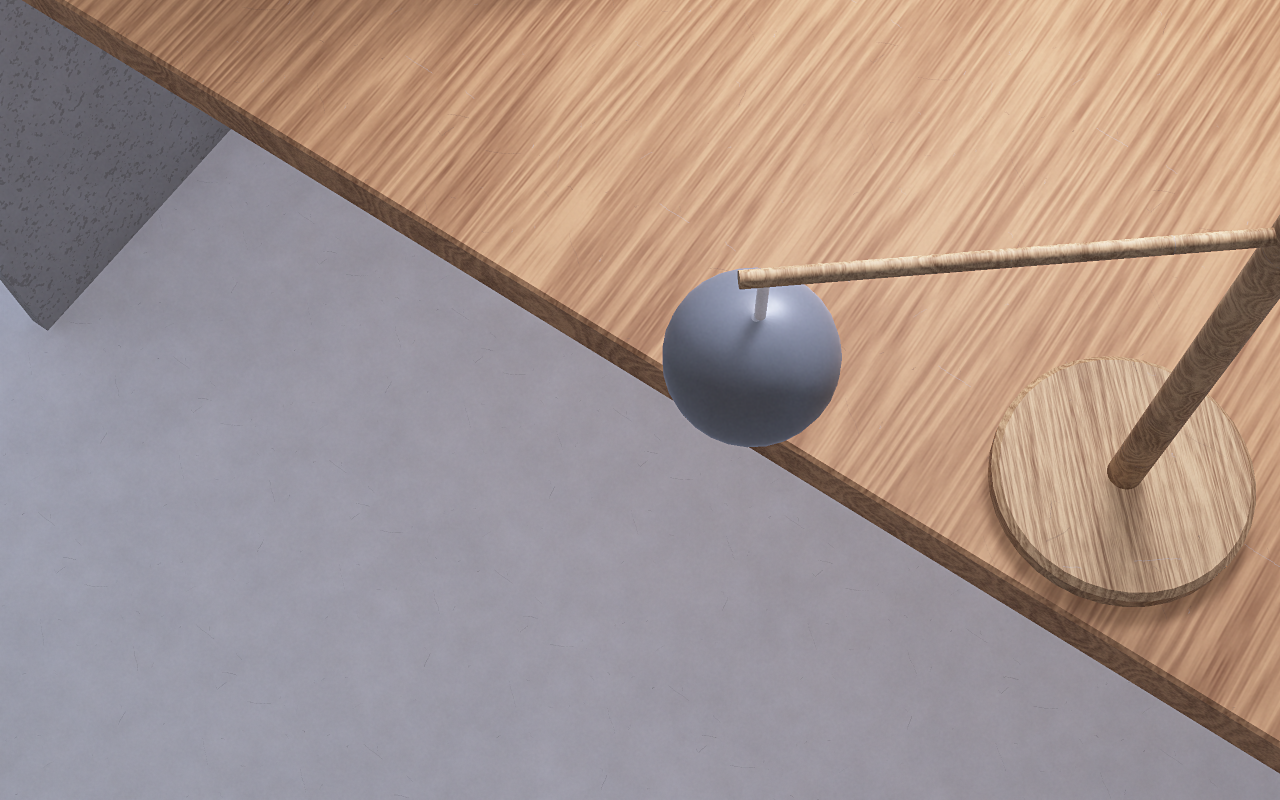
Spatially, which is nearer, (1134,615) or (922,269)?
(922,269)

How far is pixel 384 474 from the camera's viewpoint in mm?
1562

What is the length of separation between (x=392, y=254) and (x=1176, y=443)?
1074 mm

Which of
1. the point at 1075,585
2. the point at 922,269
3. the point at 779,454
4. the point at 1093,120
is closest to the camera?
the point at 922,269

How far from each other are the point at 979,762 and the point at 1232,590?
0.784 meters

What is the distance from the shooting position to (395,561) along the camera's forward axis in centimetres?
152.7

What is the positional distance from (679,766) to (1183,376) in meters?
0.920

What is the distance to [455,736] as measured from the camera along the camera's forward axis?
146.1 centimetres

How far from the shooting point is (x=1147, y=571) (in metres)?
0.689

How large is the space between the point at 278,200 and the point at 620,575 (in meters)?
0.536

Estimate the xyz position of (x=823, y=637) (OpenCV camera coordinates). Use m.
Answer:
(0.167, 0.216, 1.493)

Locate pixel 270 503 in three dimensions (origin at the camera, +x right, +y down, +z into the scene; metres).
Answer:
(-0.350, 0.098, 1.552)

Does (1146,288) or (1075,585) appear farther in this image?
(1146,288)

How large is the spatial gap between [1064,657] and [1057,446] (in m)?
0.824

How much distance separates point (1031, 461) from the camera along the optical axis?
71.0 centimetres

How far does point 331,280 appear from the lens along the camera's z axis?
1646 mm

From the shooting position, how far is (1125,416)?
28.26 inches

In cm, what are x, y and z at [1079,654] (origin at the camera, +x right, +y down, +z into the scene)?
(39.8, 23.0, 148.3)

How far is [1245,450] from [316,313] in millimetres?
1095

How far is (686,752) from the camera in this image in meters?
1.453

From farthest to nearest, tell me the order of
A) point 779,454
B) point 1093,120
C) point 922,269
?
point 1093,120, point 779,454, point 922,269

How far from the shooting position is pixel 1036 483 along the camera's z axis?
27.79 inches

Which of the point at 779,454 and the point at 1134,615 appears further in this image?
the point at 779,454
